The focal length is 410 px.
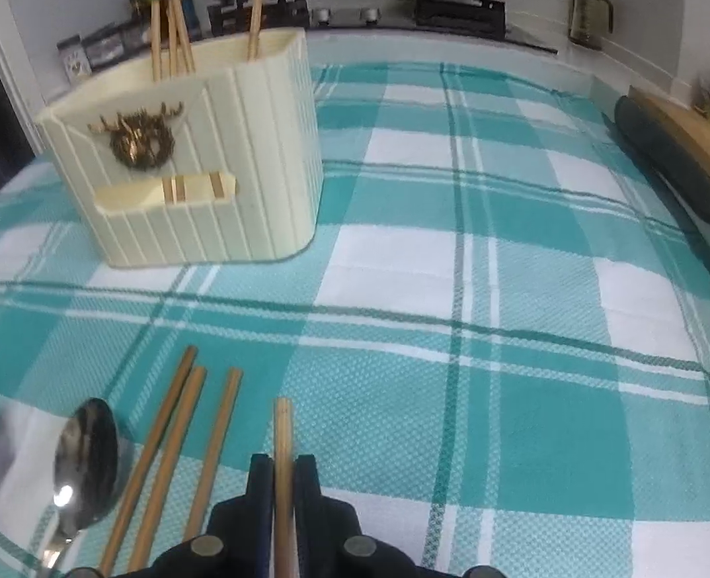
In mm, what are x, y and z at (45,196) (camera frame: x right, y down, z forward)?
(-345, -125, 362)

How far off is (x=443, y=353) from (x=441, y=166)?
194mm

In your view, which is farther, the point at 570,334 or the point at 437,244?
the point at 437,244

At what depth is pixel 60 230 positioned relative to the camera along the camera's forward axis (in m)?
0.299

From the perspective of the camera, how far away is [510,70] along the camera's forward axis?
1.739ft

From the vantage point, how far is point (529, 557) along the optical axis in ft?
0.409

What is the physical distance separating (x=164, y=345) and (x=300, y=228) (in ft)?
0.345

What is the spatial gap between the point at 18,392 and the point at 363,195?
10.71 inches

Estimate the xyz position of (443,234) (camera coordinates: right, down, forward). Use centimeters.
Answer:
(5.9, -3.7, 26.4)

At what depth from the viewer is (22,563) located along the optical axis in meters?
0.106

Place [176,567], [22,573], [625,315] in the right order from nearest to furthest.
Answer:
1. [176,567]
2. [22,573]
3. [625,315]

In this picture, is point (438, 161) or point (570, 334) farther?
point (438, 161)

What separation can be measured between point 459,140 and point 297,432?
319mm

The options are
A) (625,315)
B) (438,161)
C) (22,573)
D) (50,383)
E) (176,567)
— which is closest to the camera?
(176,567)

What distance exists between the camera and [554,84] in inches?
20.61

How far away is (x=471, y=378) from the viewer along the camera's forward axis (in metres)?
0.186

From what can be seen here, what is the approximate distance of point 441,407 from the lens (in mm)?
175

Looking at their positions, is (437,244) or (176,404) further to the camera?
(437,244)

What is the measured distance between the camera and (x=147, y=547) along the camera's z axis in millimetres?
123

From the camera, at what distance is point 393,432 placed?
166mm

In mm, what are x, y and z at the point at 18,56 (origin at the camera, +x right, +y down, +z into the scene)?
(-621, -519, 506)

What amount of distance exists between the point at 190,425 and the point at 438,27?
754 mm

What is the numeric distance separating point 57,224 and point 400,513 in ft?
1.229
